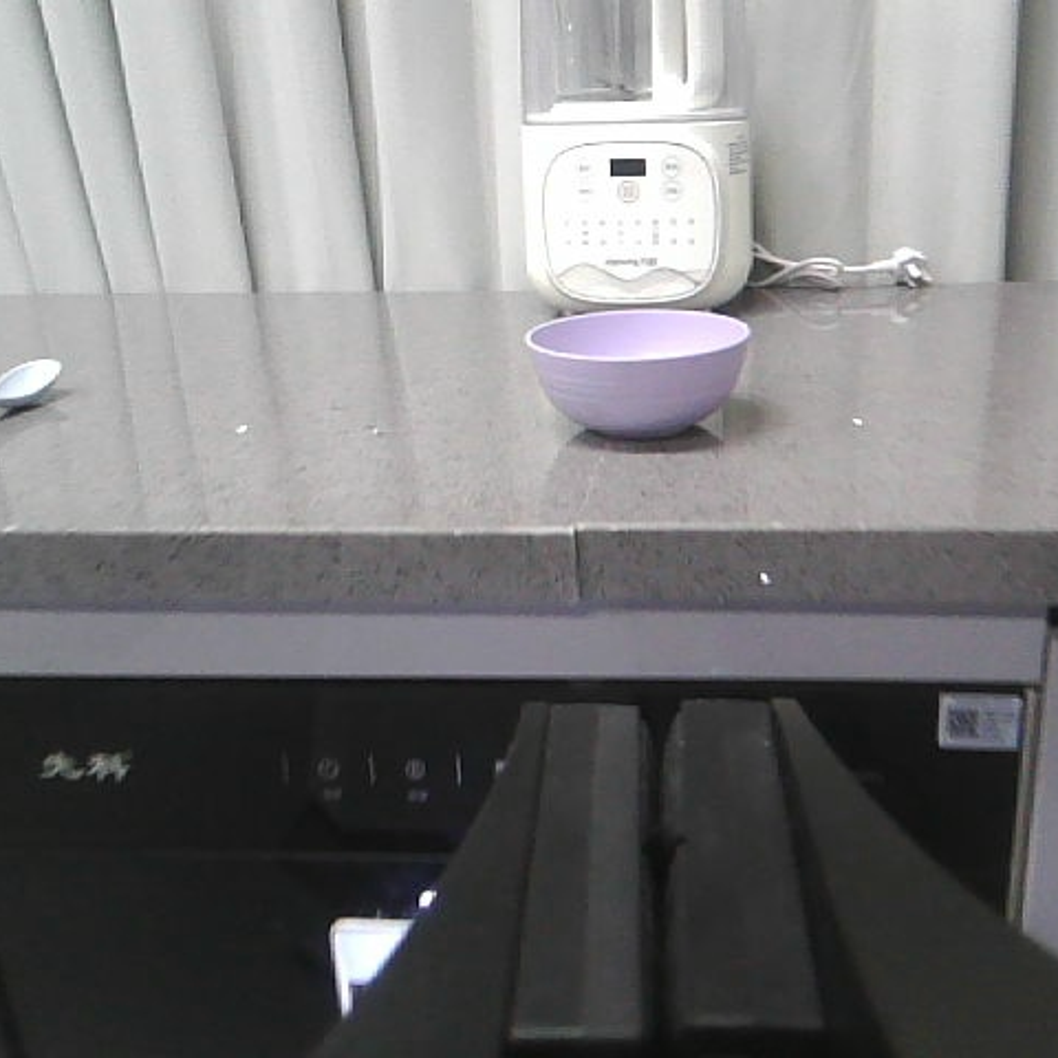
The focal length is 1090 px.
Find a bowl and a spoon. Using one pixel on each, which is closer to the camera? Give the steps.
Bowl: pixel (631, 373), depth: about 59.6 cm
Spoon: pixel (20, 386), depth: about 75.0 cm
Depths: 59.6 < 75.0
Answer: bowl
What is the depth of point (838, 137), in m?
1.08
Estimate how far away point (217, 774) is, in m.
0.61
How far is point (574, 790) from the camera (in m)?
0.10
